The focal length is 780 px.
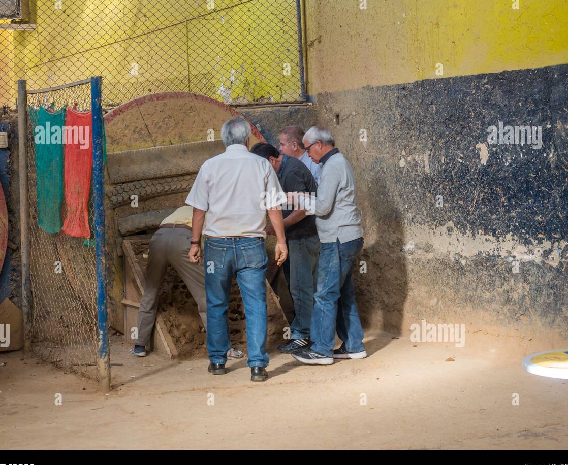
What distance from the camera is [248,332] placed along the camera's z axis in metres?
5.54

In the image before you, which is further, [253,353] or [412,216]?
[412,216]

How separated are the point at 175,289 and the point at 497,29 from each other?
337cm

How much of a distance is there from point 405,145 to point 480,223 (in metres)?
1.08

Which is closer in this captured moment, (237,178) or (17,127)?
(237,178)

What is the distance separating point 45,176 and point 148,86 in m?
5.62

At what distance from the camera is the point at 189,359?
628 cm

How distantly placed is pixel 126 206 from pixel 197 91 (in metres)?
4.08

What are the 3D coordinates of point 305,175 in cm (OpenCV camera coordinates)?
(17, -47, 637)

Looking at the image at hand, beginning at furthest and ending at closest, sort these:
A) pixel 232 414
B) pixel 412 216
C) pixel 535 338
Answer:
pixel 412 216, pixel 535 338, pixel 232 414

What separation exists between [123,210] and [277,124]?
1819 millimetres

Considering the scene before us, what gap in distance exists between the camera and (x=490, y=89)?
5800 millimetres

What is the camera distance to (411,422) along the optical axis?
4444 mm

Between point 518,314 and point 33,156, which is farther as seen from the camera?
point 33,156

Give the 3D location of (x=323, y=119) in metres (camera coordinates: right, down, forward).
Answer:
(0.40, -1.15, 7.88)

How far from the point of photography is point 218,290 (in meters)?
5.54

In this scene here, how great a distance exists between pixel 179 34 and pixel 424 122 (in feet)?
19.1

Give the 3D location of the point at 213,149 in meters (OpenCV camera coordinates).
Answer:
(-0.69, -0.80, 7.52)

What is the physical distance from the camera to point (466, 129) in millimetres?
6026

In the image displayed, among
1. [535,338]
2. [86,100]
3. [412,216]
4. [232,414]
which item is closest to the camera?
[232,414]

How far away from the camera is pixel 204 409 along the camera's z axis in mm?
4872

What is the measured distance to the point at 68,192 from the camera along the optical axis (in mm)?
6079

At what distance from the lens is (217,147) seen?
7.54m
